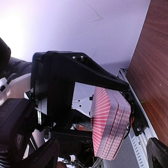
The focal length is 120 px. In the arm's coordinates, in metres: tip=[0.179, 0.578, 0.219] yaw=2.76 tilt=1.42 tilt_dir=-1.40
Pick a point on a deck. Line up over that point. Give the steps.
Deck: pixel (109, 122)
Spot straight below the gripper: (103, 146)
Error right in the image ≈ 0.019 m
Error up in the image ≈ 0.017 m
Image right, in the arm's axes = (cos(yaw), sin(yaw)) = (cos(2.76), sin(2.76)) = (-0.928, 0.372)
Image up, in the arm's axes = (-sin(yaw), cos(yaw)) = (-0.372, -0.928)
Move = error right × image right + error up × image up = 0.019 × (-0.928, 0.372) + 0.017 × (-0.372, -0.928) = (-0.024, -0.009) m
New position = tip + move = (0.179, 0.578) + (-0.024, -0.009) = (0.155, 0.569) m
Length of the move = √((-0.024)² + (-0.009)²) = 0.026 m
Already lined up (within 0.02 m)? 0.026 ≥ 0.02, so no
